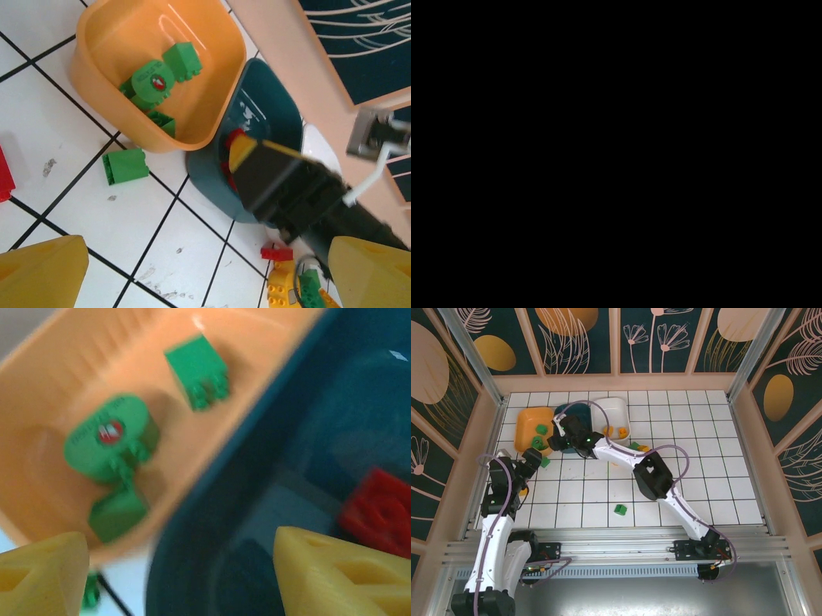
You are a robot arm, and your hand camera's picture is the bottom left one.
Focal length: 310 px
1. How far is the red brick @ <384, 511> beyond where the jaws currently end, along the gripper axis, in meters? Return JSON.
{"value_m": 0.047}
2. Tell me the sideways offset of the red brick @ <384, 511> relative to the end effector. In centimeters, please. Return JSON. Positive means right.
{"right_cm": 10.0}
